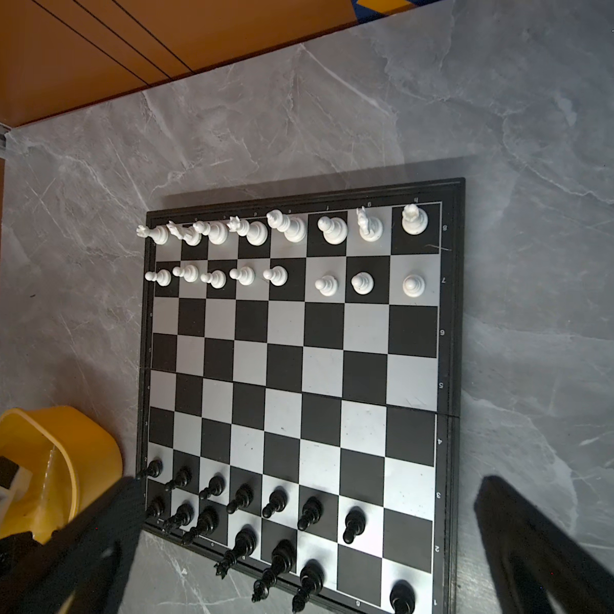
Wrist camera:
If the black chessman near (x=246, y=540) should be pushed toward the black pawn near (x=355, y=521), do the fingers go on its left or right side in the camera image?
left
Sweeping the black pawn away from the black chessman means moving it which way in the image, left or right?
right
